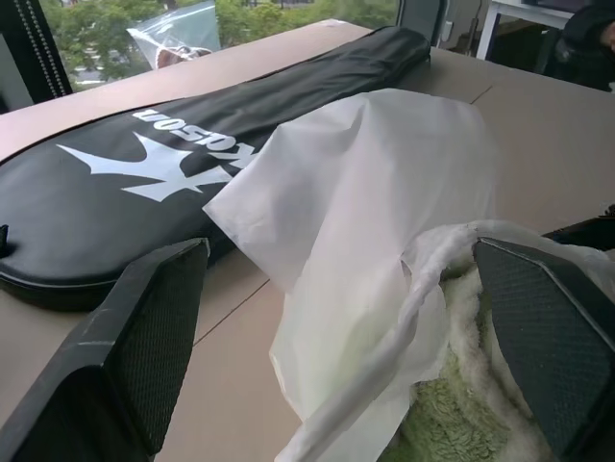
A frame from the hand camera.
Of pixel [349, 282] and pixel [160, 191], which sits deeper in the scene? pixel [160, 191]
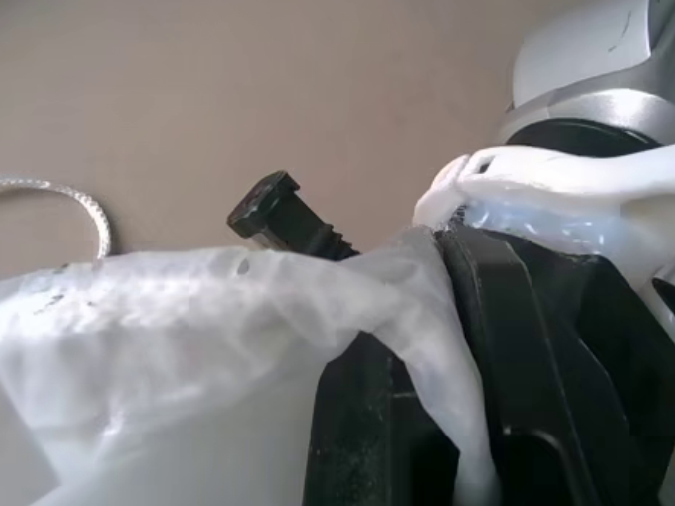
Of pixel [543, 66] and pixel [572, 267], which sits deeper in the scene? pixel [543, 66]
